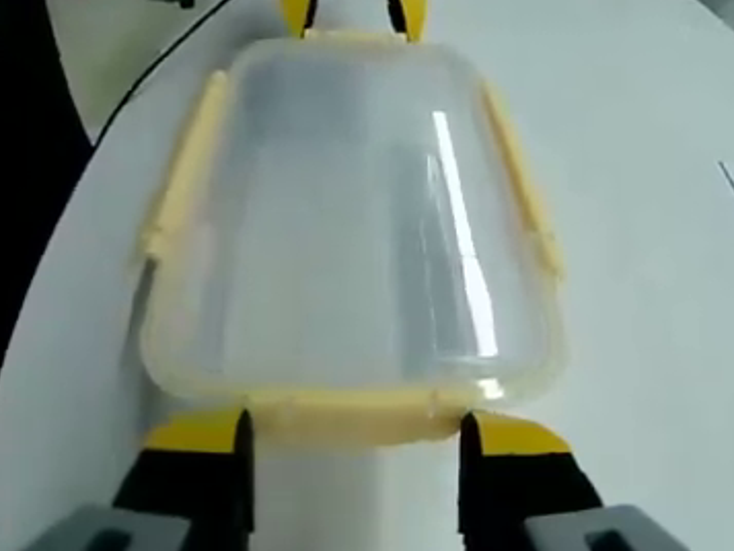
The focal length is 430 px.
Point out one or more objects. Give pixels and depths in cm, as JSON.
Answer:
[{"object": "table", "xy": [658, 181], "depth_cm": 29.6}]

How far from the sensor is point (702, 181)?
304 mm

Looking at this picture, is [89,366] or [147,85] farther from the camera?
[147,85]

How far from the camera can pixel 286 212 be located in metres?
0.25

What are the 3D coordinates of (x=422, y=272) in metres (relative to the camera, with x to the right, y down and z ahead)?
(0.030, -0.001, 0.234)

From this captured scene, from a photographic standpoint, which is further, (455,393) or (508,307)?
(508,307)

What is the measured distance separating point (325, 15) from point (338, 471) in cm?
43.4

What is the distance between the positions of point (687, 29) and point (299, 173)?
84.7cm

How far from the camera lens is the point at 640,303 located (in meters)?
0.23

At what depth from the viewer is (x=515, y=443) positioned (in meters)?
0.09

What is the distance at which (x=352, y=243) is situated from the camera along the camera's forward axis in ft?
0.79

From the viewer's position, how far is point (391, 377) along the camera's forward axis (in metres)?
0.20

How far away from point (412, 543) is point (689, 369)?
190 millimetres

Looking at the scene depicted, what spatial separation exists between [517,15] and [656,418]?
48.5 cm

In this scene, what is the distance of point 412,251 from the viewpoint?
9.47 inches

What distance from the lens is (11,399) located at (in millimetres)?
169

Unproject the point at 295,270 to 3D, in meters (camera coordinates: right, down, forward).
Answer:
(-0.038, -0.002, 0.231)

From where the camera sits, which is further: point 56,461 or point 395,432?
point 56,461
